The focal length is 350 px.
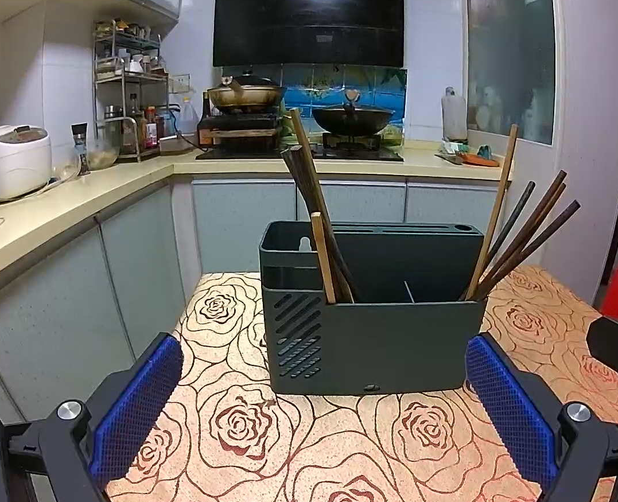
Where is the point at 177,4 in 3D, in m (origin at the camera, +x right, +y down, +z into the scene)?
(-0.656, -1.193, 1.330)

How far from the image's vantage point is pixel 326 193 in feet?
3.750

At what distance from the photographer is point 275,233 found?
1.134 feet

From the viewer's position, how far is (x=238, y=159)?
114.9 centimetres

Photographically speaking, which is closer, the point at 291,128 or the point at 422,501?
the point at 422,501

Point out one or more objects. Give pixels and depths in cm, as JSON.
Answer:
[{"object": "table", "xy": [323, 479], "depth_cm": 24.8}, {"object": "holder", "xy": [374, 307], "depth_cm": 29.8}]

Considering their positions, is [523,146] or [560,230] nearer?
[560,230]

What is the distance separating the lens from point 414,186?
1.117 meters

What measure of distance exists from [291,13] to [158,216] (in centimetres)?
102.1

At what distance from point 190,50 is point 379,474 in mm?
1785

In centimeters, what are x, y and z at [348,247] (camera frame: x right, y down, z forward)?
(3.6, -0.3, 32.4)

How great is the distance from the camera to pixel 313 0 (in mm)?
1249

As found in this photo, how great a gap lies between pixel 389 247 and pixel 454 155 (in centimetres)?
109.3

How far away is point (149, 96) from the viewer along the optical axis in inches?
54.67

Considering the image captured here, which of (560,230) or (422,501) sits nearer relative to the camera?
(422,501)

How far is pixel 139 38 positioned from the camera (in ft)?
3.891

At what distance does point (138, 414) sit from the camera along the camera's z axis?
76mm

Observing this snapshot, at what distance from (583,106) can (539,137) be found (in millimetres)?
191
